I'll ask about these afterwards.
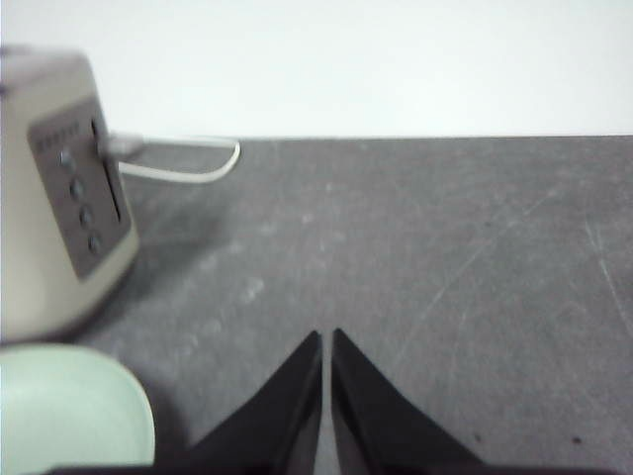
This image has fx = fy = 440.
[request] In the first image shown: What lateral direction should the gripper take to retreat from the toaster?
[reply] right
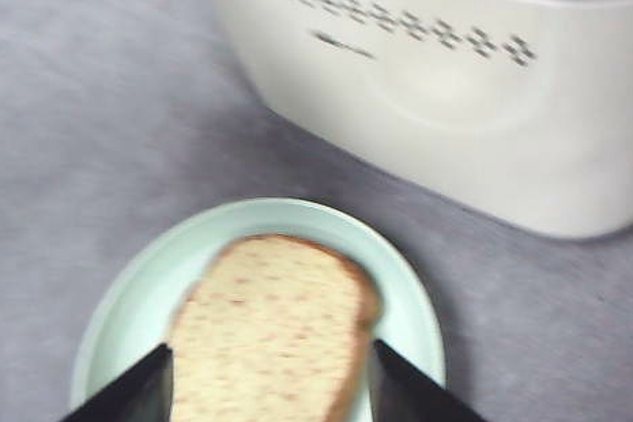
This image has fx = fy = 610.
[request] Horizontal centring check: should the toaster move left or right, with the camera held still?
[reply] left
